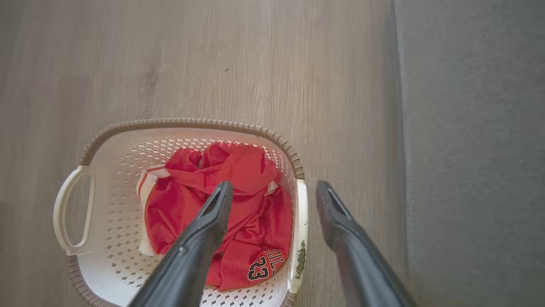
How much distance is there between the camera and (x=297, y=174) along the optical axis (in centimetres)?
23.4

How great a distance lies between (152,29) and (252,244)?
20.33 inches

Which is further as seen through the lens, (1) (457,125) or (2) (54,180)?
(2) (54,180)

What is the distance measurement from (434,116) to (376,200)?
0.652 feet

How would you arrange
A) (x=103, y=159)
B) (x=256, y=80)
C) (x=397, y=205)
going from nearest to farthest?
(x=103, y=159) < (x=397, y=205) < (x=256, y=80)

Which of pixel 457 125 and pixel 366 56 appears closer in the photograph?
pixel 457 125

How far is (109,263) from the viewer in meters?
0.299

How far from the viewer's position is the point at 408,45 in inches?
9.22

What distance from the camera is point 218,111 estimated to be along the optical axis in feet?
1.379

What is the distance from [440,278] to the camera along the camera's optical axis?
180 mm

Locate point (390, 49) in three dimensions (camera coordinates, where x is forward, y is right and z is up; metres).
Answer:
(0.384, 0.219, 0.190)

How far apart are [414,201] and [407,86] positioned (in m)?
0.130

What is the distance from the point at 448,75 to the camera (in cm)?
17.4

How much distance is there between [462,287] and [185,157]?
34.6 cm

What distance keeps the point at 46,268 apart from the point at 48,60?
0.510 metres

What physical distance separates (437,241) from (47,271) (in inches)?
27.46

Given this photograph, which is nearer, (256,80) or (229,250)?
(229,250)

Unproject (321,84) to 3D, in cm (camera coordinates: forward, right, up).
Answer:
(39.4, 9.3, 12.8)

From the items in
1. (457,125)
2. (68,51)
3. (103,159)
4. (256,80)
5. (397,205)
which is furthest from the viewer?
(68,51)

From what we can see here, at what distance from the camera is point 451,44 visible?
0.554ft

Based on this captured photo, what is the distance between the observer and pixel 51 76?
0.513m

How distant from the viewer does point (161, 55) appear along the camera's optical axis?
0.463m

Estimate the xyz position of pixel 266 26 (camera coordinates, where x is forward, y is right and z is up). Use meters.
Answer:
(0.430, -0.012, 0.259)
